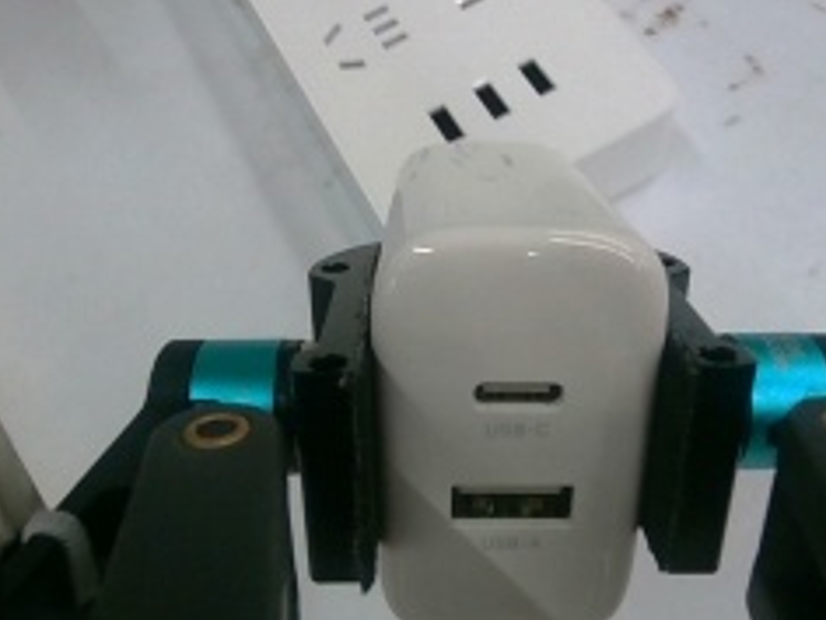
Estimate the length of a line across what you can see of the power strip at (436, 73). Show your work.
Physical span ≈ 10.4 cm
Edge pixels: (292, 73), (663, 73)
Span in the image = 663 - 292 = 371 px
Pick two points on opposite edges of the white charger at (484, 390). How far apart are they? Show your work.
Physical span ≈ 3.2 cm
Edge pixels: (379, 390), (652, 390)
Span in the image = 652 - 379 = 273 px
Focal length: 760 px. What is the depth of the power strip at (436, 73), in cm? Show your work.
Distance = focal length · physical span / span in the image = 760 · 10.4 / 371 = 21.3 cm
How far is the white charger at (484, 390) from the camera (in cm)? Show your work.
Distance = focal length · physical span / span in the image = 760 · 3.2 / 273 = 8.9 cm
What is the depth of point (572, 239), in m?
0.08
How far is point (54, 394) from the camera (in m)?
0.23
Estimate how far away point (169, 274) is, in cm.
23.6
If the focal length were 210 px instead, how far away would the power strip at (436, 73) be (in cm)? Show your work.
Distance = focal length · physical span / span in the image = 210 · 10.4 / 371 = 5.9 cm
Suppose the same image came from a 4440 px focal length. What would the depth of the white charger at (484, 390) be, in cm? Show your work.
Distance = focal length · physical span / span in the image = 4440 · 3.2 / 273 = 52.0 cm
